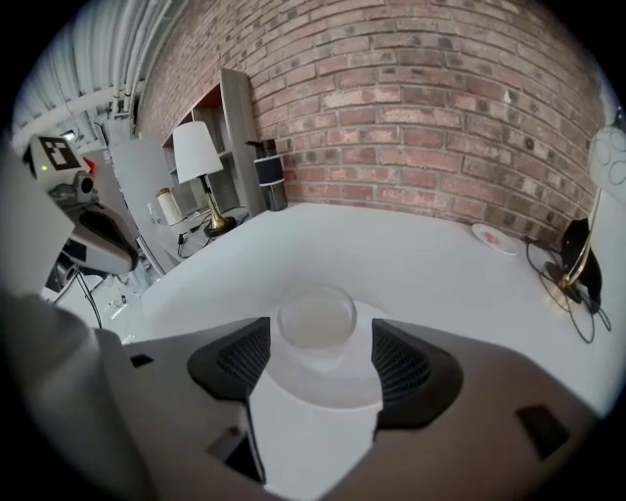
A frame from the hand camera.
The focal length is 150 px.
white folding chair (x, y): can't see any white folding chair
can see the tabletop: yes
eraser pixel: not found
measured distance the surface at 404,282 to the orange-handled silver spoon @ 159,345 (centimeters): can't see any orange-handled silver spoon
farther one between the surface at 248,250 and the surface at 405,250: surface at 248,250
